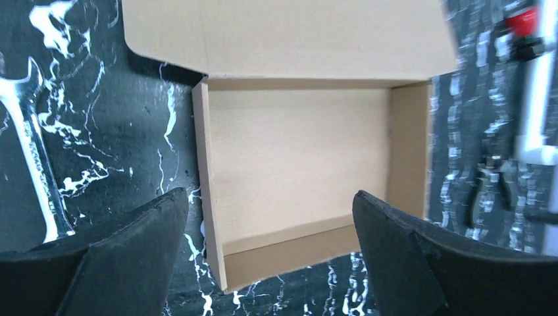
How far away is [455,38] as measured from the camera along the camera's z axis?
1.360 ft

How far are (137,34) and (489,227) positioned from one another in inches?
24.53

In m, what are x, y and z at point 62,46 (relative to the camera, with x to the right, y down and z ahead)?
(-0.174, -0.094, 0.231)

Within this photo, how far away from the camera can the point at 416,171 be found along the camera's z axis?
0.352 m

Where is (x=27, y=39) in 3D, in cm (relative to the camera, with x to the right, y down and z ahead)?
(-19.4, -9.6, 22.2)

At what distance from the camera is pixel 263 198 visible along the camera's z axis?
32.2 centimetres

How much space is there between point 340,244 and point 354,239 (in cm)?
2.3

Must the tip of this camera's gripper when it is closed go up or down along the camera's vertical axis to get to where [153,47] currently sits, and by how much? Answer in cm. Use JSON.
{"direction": "up", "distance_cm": 10.0}

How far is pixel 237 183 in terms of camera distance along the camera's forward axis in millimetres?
307

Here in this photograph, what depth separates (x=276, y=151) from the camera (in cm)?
32.1

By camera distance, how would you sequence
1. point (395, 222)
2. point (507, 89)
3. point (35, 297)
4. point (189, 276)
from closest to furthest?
1. point (35, 297)
2. point (395, 222)
3. point (189, 276)
4. point (507, 89)

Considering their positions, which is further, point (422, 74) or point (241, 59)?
point (422, 74)

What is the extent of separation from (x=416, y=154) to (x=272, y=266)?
8.71 inches

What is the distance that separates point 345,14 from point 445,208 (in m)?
0.349

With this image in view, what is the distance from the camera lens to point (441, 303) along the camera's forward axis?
0.233 feet

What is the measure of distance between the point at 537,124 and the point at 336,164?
40.3 cm

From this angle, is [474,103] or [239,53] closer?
[239,53]

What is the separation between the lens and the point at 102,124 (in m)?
0.251

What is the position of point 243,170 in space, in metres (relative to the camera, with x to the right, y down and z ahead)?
(-0.032, 0.011, 0.308)

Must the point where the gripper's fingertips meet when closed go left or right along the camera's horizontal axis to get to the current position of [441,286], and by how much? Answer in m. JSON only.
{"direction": "right", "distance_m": 0.045}

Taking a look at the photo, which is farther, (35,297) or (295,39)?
(295,39)

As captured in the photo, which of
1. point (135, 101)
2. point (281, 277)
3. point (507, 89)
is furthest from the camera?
point (507, 89)

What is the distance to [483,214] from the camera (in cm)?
50.3

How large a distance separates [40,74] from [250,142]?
189 millimetres

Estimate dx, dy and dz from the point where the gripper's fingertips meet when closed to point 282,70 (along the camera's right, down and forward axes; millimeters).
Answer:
(10, -98, 102)

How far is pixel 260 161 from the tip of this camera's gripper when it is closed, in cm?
16.7

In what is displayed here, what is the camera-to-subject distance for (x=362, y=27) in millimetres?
297
